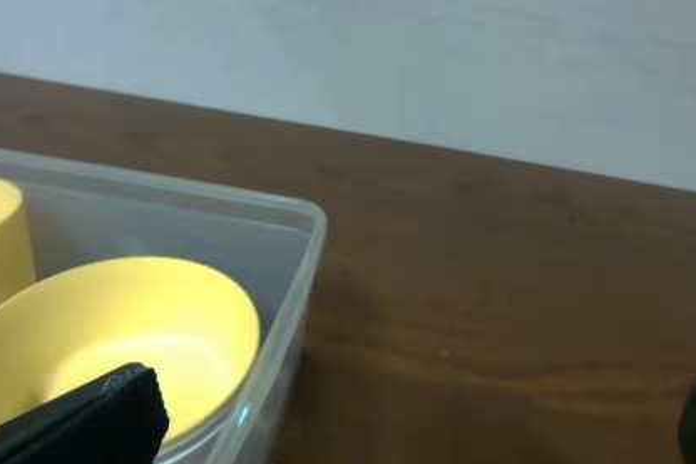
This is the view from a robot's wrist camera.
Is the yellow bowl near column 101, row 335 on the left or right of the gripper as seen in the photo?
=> left
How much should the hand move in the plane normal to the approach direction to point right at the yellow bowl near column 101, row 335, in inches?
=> left 6.4 inches / down 3.9 inches
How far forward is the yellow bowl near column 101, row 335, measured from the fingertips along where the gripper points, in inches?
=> 6.1 inches
